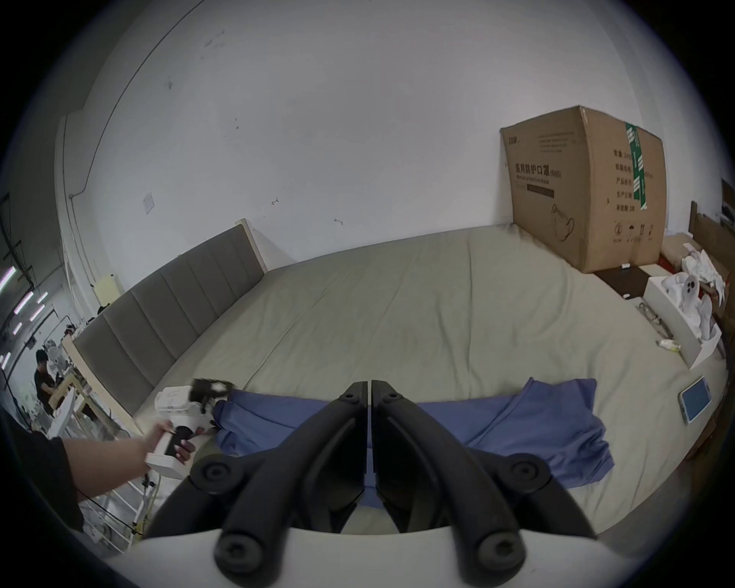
[request] Tell me the distance from the viewpoint to the spot at (x=365, y=149). (in cm) Digits only.
[reply] 90.5
[request] At what distance from the camera does the spot at (x=442, y=163) appear (cm)? Digits only.
[reply] 88.0
[request] Which one is farther, camera-wise: the spot at (x=312, y=273) or the spot at (x=347, y=369)?
[reply] spot at (x=312, y=273)
[request] How far is the spot at (x=425, y=296) away from the spot at (x=312, y=273) (cm)? Digits only.
[reply] 61.0
[request] What's the range from the camera to the spot at (x=249, y=355) (cm)? Digits only.
[reply] 55.9
